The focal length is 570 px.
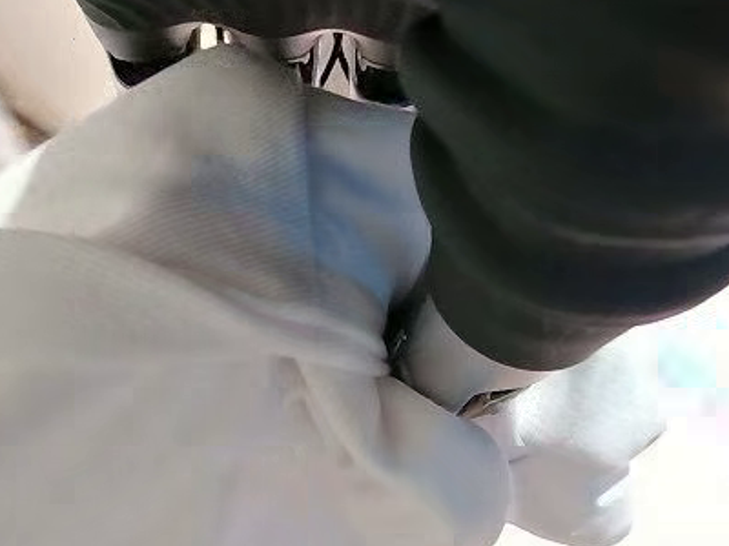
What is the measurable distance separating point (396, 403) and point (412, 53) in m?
0.056

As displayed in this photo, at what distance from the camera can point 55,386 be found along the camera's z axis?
0.085 metres

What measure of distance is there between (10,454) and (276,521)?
1.84 inches

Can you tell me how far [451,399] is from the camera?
107 mm

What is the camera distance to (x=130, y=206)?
0.083 m

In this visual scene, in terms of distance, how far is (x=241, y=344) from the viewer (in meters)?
0.080

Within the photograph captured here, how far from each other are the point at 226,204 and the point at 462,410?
0.060 meters

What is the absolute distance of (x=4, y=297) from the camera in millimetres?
82

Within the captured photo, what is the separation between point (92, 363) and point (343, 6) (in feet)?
0.208

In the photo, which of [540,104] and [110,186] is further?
[110,186]

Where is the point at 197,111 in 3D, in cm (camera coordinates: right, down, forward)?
(-3.0, -2.9, 10.4)

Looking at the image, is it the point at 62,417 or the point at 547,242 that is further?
the point at 62,417

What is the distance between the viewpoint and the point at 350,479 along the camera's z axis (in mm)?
91

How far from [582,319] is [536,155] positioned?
2.4 cm

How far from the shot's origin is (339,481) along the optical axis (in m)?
0.092

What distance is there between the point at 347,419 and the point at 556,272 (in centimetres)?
4.0

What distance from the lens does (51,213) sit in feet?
0.305

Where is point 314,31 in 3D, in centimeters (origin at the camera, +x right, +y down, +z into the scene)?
(-0.8, -3.9, 9.8)

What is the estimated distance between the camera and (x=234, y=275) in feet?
0.260

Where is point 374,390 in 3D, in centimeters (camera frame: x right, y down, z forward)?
(0.2, 1.9, 9.2)

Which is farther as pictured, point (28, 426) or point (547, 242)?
point (28, 426)
